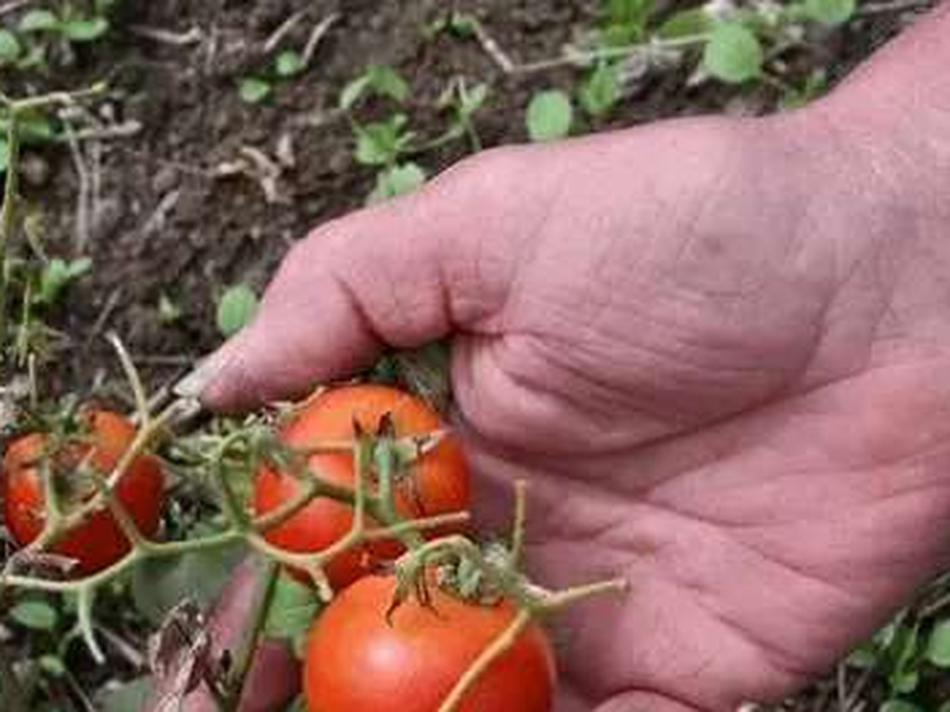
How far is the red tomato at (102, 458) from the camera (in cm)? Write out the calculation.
Edges: (91, 410), (91, 575)
Actual size ≈ 3.4 cm
Size in pixels = 575 - 410 = 165 px
Focal length ≈ 2470 px
Distance from the camera = focal length * actual size / size in pixels = 2470 * 3.4 / 165 = 50.9 cm
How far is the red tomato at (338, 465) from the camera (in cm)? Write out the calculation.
Edges: (265, 536), (446, 423)
Actual size ≈ 4.2 cm
Size in pixels = sqrt((446 - 265)^2 + (536 - 423)^2) = 213 px
Distance from the camera = focal length * actual size / size in pixels = 2470 * 4.2 / 213 = 48.7 cm
